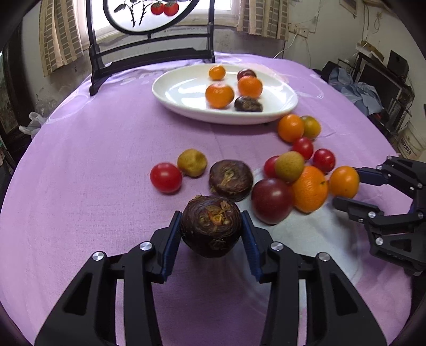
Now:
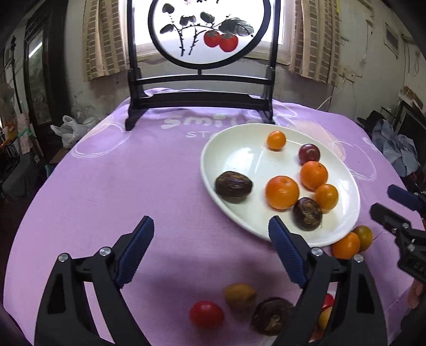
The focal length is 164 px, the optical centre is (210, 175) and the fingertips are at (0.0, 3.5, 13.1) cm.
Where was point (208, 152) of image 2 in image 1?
[158, 83]
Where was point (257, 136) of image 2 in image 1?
[201, 73]
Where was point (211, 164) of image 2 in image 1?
[161, 90]
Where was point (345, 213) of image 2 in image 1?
[284, 103]
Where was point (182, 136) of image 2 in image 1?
[138, 84]
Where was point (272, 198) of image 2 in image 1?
[211, 99]
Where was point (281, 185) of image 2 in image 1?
[215, 87]
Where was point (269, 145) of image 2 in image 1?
[211, 76]
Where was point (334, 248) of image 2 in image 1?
[279, 127]
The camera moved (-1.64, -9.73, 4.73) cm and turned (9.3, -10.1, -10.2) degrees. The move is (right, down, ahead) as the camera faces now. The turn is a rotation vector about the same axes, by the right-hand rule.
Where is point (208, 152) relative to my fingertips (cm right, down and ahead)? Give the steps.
In image 1: (158, 83)
Lens distortion: too large to triangulate
Depth by eye ≈ 23.5 cm
Right of the camera = (x − centre x) × depth / focal length = (208 − 210) × 23.5 / 164 = -0.3 cm
Down from the camera = (y − centre y) × depth / focal length = (152 − 175) × 23.5 / 164 = -3.3 cm
From the fingertips = (right, down, depth) − fingertips = (-0.3, -3.3, 23.5) − (0.0, 3.5, 13.1) = (-0.3, -6.8, 10.4) cm
Is that point where the fingertips would close? no
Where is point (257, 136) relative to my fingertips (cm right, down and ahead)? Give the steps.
In image 1: (201, 73)
Lens distortion: too large to triangulate
Depth by eye ≈ 30.0 cm
Right of the camera ≈ 9.0 cm
Down from the camera ≈ -7.4 cm
From the fingertips = (right, down, depth) − fingertips = (9.0, -7.4, 30.0) − (0.0, 3.5, 13.1) = (9.0, -10.9, 16.9) cm
Is that point where the fingertips would close? no
